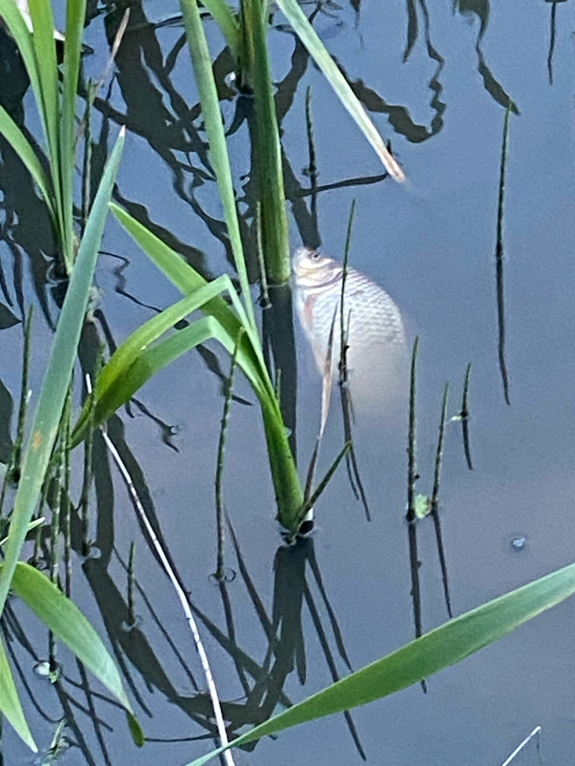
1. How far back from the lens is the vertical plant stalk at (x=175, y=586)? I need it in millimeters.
About 1599 millimeters.
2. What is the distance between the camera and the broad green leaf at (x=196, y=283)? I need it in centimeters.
Depth: 151.0 centimeters.
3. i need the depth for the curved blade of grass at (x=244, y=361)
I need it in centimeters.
Depth: 149.8 centimeters.
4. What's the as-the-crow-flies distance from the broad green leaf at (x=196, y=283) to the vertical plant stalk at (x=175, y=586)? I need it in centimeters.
About 28.2 centimeters apart.
